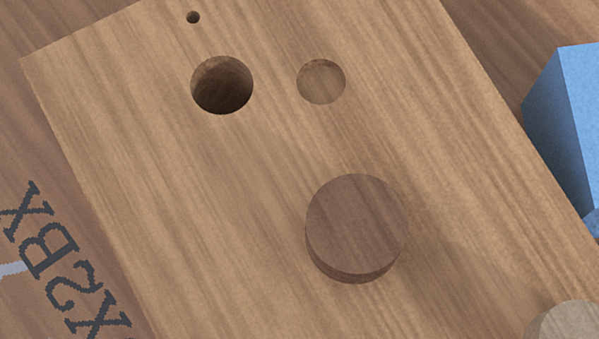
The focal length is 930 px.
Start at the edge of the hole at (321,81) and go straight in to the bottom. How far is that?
About 0.6 centimetres.

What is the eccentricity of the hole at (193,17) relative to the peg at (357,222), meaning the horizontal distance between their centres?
About 9.9 centimetres.

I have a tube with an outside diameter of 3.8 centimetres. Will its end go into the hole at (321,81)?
No.

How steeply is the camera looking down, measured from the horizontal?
About 74°.

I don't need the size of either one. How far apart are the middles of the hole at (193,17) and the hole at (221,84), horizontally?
About 2.8 centimetres.

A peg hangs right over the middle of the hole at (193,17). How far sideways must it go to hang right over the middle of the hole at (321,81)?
About 5.2 centimetres.

